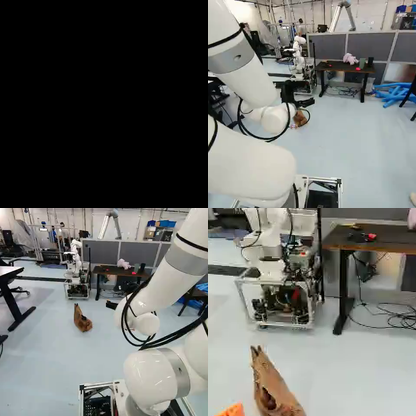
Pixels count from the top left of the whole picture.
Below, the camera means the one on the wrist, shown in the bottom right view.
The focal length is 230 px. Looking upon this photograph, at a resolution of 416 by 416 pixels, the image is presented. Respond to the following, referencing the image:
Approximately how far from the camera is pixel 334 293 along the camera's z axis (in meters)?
2.283

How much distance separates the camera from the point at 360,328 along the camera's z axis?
1799 millimetres

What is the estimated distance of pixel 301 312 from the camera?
1.735m

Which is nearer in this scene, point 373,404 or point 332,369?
point 373,404

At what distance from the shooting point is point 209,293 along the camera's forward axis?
2.464 m

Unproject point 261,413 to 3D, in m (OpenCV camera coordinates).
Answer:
(-0.262, 0.520, 1.145)

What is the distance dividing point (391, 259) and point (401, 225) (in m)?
0.256

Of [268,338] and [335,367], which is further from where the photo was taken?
[268,338]

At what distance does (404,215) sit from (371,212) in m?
0.257

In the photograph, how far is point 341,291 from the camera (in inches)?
71.11

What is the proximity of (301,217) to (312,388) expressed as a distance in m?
1.195

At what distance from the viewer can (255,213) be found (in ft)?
4.688

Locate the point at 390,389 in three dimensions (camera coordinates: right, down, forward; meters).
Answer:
(0.446, 0.436, 1.229)

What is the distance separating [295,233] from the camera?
73.38 inches

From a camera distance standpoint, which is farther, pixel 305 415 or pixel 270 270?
pixel 270 270

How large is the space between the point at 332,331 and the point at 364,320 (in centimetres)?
30.7

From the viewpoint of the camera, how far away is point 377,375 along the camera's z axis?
1328 mm
